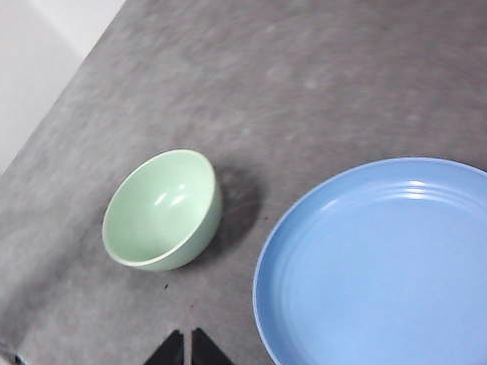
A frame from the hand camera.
The sideways direction that takes the gripper toward the blue plate at 386,288 is right.
To place the green bowl at 159,209 at the blue plate at 386,288, the robot would have to move it horizontally to the right in the image.
Pushing the green bowl at 159,209 to the blue plate at 386,288 moves it, in depth from the camera, closer
Vertical direction of the green bowl at 159,209 from the blue plate at 386,288 in the frame: up
